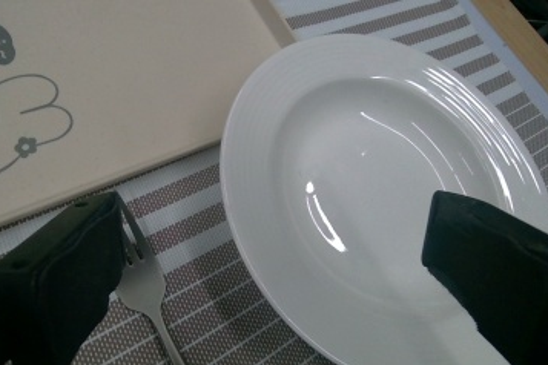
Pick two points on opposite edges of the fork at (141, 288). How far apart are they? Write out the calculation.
True span ≈ 2.3 cm
Edge pixels: (116, 294), (164, 283)
Span in the image = √((164 - 116)² + (294 - 283)²) = 49 px
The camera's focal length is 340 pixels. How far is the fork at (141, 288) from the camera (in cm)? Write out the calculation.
Depth = focal length × true span / span in the image = 340 × 2.3 / 49 = 16.0 cm
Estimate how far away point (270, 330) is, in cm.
17.5
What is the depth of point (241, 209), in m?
0.164
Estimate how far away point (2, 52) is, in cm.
19.9
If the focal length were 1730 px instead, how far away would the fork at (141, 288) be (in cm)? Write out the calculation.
Depth = focal length × true span / span in the image = 1730 × 2.3 / 49 = 81.2 cm
